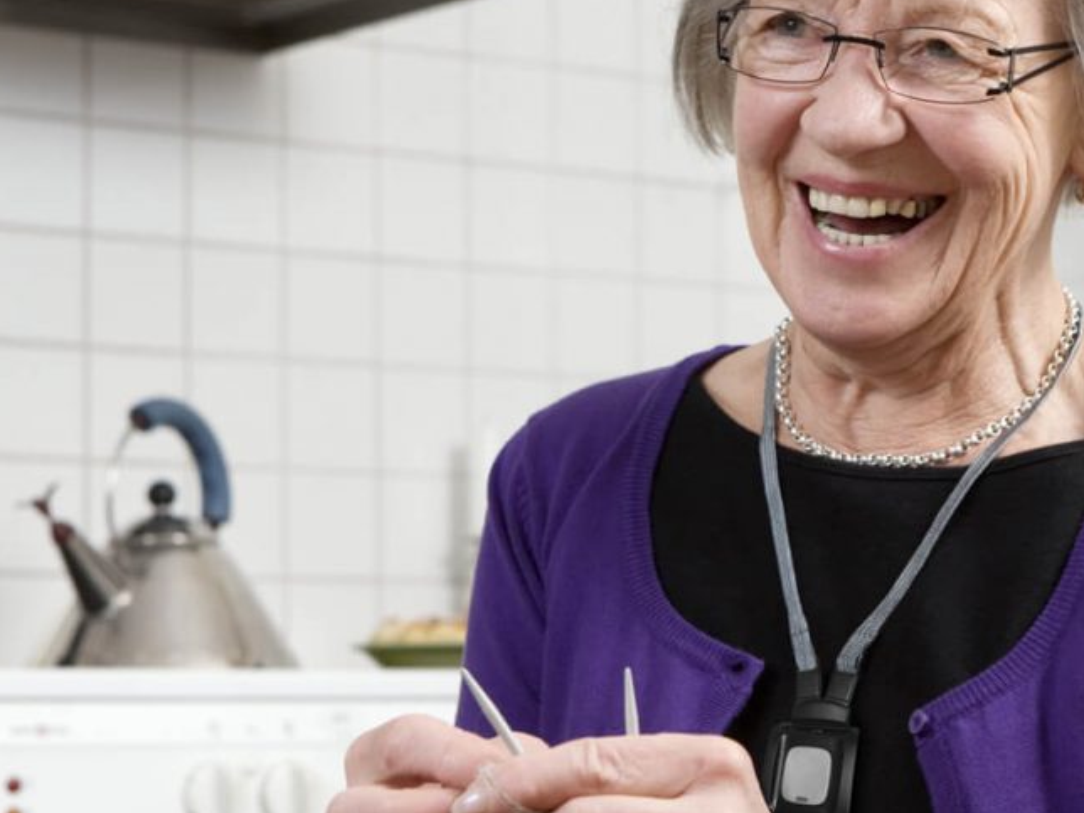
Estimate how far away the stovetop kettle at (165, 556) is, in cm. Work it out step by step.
Endpoints: (163, 396), (163, 667)
Physical span ≈ 29.0 cm
Span in pixels = 667 - 396 = 271 px
Focal length ≈ 2480 px
Depth = focal length * physical span / span in pixels = 2480 * 29.0 / 271 = 265.4 cm
